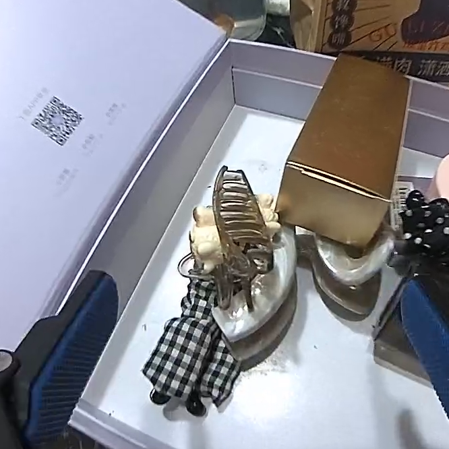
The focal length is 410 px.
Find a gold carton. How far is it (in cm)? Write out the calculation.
Position in the image: (345, 153)
Edges: (300, 132), (396, 166)
Size in the image = √((396 − 300)² + (166 − 132)²) = 102 px
Physical size ≈ 4.3 cm
Depth = focal length × physical size / size in the image = 410 × 4.3 / 102 = 17.3 cm
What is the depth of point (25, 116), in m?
0.168
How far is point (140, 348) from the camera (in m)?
0.190
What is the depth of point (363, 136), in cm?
17.4
